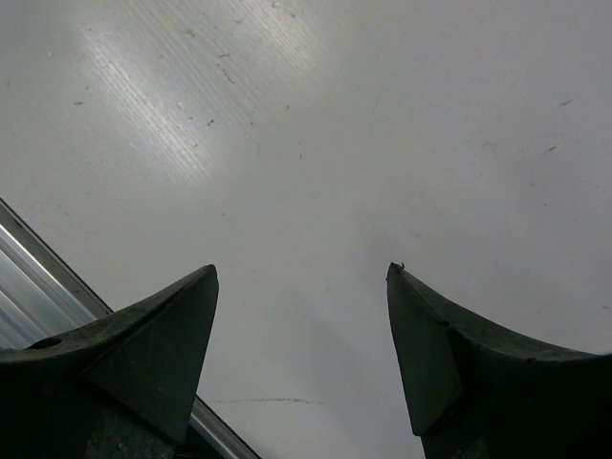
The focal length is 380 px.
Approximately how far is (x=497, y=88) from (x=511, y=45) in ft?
0.11

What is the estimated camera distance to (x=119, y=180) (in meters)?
0.31

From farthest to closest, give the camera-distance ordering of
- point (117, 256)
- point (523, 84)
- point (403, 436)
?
point (403, 436) → point (117, 256) → point (523, 84)

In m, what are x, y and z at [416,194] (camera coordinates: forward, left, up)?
(0.306, -0.084, 0.027)

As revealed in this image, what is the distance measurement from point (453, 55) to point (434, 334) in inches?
10.35

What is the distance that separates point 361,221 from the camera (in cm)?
31.1

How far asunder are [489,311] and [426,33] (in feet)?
0.76

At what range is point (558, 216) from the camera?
30.5cm

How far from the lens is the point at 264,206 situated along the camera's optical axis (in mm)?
312

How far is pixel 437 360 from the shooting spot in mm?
87

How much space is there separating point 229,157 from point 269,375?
198 millimetres

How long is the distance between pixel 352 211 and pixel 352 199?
1.0 centimetres

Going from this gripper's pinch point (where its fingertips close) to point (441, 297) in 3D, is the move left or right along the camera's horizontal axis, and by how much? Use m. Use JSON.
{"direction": "right", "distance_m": 0.042}

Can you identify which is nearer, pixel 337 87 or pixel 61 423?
pixel 61 423

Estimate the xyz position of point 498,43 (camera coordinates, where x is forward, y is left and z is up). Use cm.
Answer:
(28.2, -14.0, 14.0)

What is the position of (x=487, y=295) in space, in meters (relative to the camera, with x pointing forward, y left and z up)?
(0.319, -0.148, -0.058)

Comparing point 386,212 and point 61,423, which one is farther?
point 386,212

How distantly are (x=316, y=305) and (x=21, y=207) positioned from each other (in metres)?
0.27

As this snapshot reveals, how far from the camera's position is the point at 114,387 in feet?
0.24

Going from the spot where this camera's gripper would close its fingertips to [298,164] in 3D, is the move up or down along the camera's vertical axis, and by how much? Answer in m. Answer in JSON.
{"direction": "up", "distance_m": 0.069}

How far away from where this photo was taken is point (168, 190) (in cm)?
31.2

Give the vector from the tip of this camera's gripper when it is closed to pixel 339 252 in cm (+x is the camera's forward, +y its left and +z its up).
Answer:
(16.8, -2.7, -0.3)

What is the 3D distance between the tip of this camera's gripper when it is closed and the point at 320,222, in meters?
0.17

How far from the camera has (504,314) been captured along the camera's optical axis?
322 millimetres

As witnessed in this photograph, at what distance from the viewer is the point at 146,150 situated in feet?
1.00

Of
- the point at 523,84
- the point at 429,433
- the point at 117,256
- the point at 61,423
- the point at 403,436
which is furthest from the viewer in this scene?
the point at 403,436
